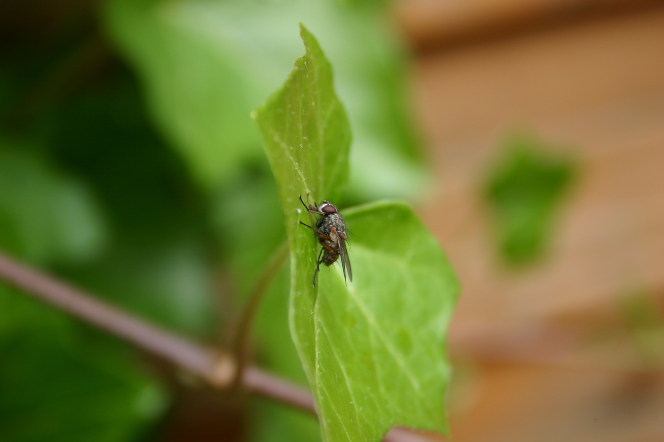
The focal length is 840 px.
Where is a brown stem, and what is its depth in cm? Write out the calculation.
Position in the image: (254, 305)
Endpoints: (234, 382), (285, 240)
Span in the image = sqrt((285 - 234)^2 + (382 - 240)^2) = 151 px
Actual span: about 1.3 cm
Depth = focal length * actual span / span in the image = 840 * 1.3 / 151 = 7.2 cm
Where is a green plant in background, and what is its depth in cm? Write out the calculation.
Position in the image: (526, 197)
Endpoints: (517, 264), (534, 139)
Span in the image = sqrt((534 - 517)^2 + (264 - 139)^2) = 126 px
Actual span: about 2.3 cm
Depth = focal length * actual span / span in the image = 840 * 2.3 / 126 = 15.3 cm
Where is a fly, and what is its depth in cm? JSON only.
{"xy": [329, 236], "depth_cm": 6.9}
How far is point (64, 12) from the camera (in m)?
0.129
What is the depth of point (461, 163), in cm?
20.8
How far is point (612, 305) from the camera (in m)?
0.200
